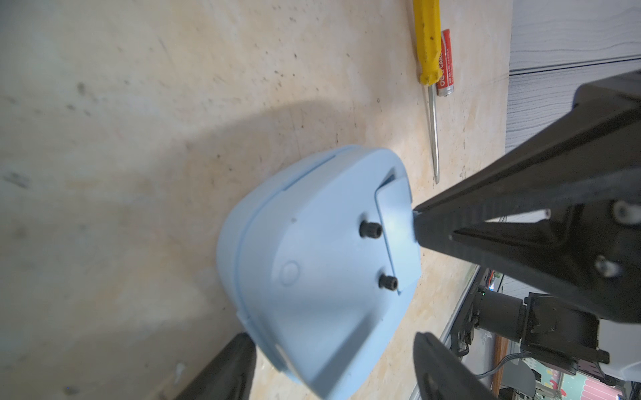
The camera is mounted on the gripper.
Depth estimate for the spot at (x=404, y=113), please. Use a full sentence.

As far as I can tell, the spot at (x=404, y=113) is 171 mm from the camera.

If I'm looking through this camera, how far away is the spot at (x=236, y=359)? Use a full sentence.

Seen from the camera, the spot at (x=236, y=359) lies at a depth of 76 mm.

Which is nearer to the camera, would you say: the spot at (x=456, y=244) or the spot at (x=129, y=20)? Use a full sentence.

Looking at the spot at (x=456, y=244) and the spot at (x=129, y=20), the camera sits closer to the spot at (x=129, y=20).

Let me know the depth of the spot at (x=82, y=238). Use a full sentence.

The spot at (x=82, y=238) lies at roughly 59 mm from the camera.

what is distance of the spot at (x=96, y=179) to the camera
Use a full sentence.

As far as I can tell, the spot at (x=96, y=179) is 60 mm from the camera.

